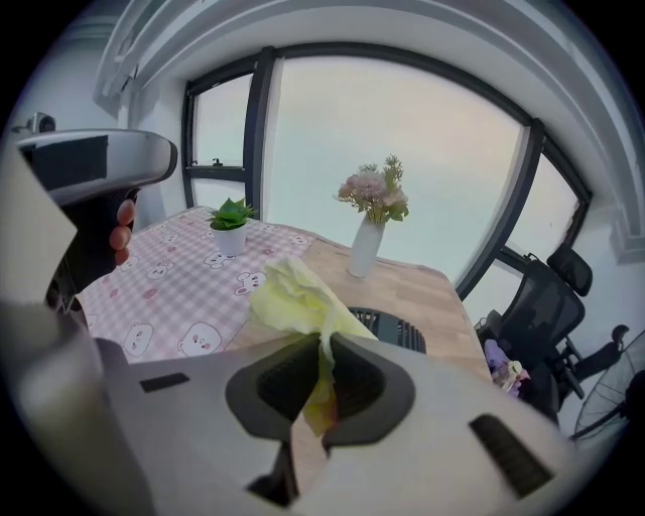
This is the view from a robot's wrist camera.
Q: Depth reading at pixel column 232, row 190? Answer in centimetres.
A: ~106.5 centimeters.
Q: How far does the camera sit from the wooden worktop seen at column 424, row 286? Answer in centimetres.
A: ~47.6 centimeters.
Q: Tell me the distance from the viewpoint to pixel column 316, row 126. Answer in centimetres.
A: ~73.7 centimeters.
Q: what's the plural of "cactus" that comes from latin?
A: cacti
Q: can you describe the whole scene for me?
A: a gripper is holding a crumpled pale yellow piece of material over a table by some big dark-framed windows. there's a small green potted plant and a vase of flowers on the table, with a black office chair off to the right. some fingertips are also visible at the left.
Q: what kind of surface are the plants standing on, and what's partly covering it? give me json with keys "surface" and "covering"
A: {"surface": "wooden table", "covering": "checked cloth with cartoon animals"}
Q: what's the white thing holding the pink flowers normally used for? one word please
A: displaying
Q: How far off is pixel column 275, row 144 from the wooden worktop seen at column 424, row 286? Answer in centimetres.
A: ~116.2 centimeters.
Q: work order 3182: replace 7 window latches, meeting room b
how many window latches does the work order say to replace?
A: 7 window latches
